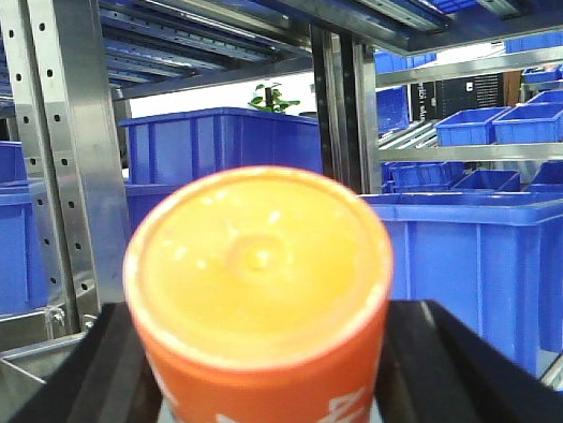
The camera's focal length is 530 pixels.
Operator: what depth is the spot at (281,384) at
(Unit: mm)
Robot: Somewhere near 76 millimetres.
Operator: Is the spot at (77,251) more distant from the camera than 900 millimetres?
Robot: No.
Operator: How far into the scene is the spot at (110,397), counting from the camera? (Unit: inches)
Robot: Roughly 3.3 inches.
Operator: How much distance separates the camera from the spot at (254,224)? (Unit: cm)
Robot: Approximately 9.0 centimetres.
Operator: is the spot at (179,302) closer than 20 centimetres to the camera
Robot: Yes.
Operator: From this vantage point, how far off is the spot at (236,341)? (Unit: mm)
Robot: 77 millimetres.
